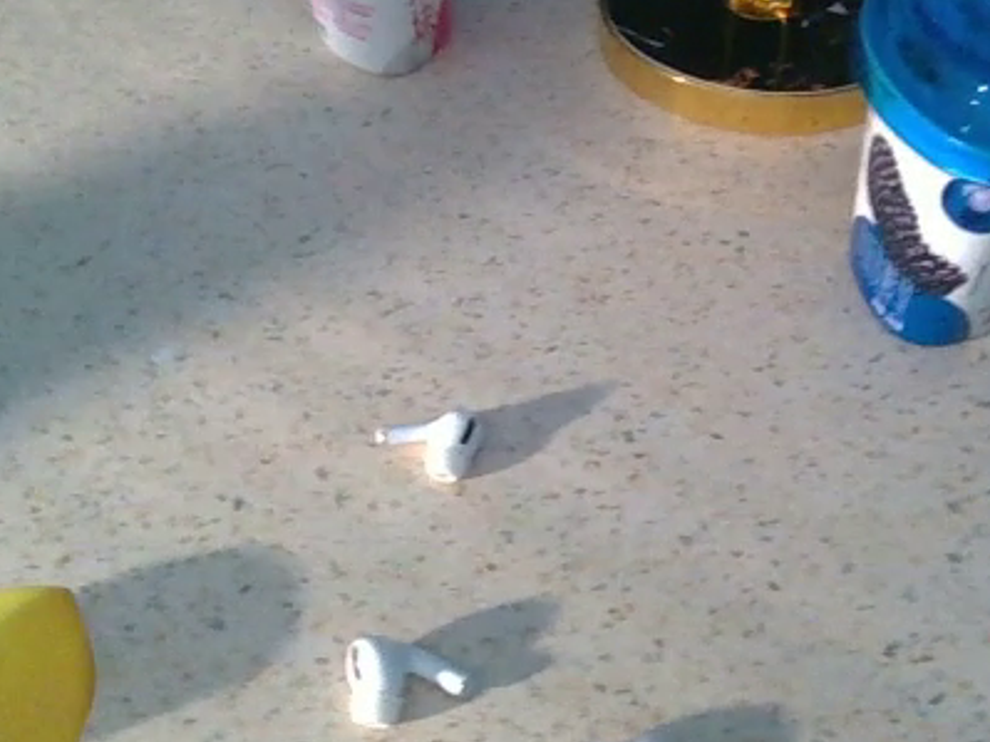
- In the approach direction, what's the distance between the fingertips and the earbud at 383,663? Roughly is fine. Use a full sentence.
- The axial distance from the jaws to the earbud at 383,663 is 11 cm.
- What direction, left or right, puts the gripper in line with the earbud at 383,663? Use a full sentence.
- For alignment with the earbud at 383,663, the direction of travel is left.
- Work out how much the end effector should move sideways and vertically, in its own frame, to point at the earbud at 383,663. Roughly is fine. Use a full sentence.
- To center the earbud at 383,663 on the tool axis, the gripper moves 5 cm to the left and 13 cm down.
